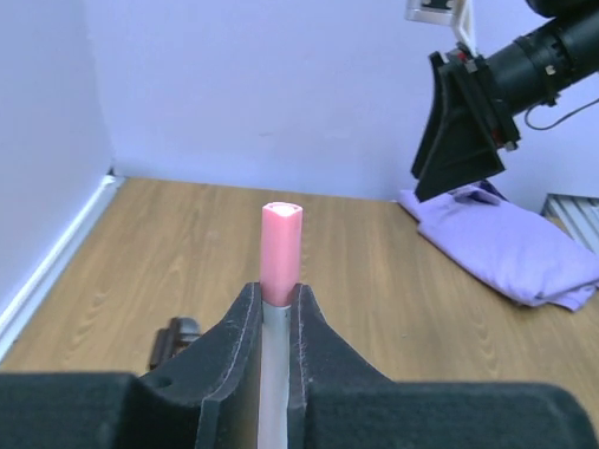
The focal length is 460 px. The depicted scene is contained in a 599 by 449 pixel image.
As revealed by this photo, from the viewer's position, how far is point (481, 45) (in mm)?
656

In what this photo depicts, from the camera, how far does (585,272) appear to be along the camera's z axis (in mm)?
609

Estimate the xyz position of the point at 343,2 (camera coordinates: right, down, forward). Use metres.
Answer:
(0.059, -0.301, 0.634)

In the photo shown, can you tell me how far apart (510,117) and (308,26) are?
368 millimetres

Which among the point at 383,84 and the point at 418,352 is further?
the point at 383,84

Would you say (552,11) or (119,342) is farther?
(119,342)

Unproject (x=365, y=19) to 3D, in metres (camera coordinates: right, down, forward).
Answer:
(0.091, -0.283, 0.644)

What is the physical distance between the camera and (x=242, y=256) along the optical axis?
620 mm

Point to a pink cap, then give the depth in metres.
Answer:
(280,256), 0.140 metres

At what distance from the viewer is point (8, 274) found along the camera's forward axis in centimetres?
53.1

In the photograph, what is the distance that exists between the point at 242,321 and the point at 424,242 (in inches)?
23.57

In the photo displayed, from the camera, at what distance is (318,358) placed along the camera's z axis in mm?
85

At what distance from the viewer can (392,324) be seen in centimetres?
54.2

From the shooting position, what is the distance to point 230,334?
0.324ft

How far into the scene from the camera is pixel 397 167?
2.538 feet

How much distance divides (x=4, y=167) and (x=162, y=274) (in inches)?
8.40

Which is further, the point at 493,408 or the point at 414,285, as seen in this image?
the point at 414,285

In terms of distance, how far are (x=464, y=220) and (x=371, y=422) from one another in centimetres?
69.8
